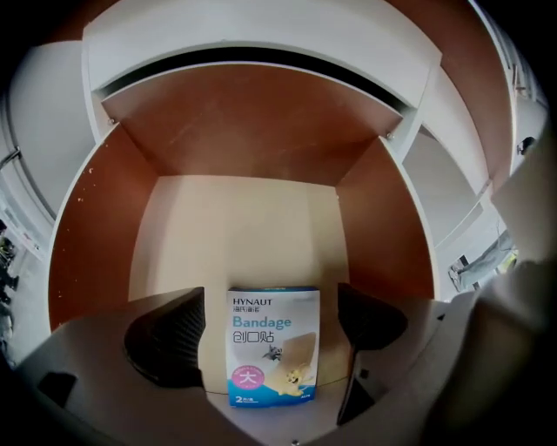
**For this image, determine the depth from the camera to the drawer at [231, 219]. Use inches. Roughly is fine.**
Its depth is about 6 inches.

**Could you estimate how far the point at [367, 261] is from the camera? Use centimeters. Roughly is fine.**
I'd estimate 13 centimeters.

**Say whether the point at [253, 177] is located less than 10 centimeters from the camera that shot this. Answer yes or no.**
No.

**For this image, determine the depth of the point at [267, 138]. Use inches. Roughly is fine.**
Depth: 5 inches.

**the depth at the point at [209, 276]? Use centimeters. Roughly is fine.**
It's about 13 centimeters away.

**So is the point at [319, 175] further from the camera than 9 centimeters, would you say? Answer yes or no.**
Yes.

